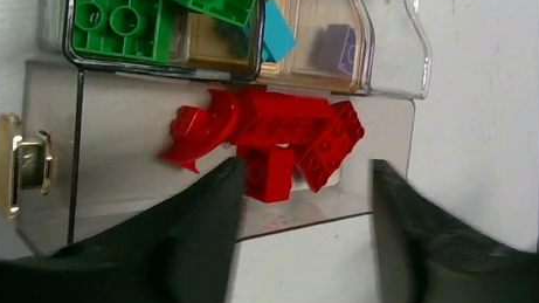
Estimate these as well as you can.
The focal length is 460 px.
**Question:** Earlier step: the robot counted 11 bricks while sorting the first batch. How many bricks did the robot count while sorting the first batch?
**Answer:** The robot counted 11 bricks in the first batch.

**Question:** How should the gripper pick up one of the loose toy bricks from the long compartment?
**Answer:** Close gently on opposite sides of a single brick and lift it straight up so it clears the compartment walls and the other pieces.

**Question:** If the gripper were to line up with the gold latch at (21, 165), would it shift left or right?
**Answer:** left

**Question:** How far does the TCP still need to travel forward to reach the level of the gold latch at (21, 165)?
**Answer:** about 0.4 in

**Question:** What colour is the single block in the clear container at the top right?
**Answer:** Pale purple

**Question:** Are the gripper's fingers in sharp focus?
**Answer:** No, the dark fingers at the bottom of the photo look blurry.

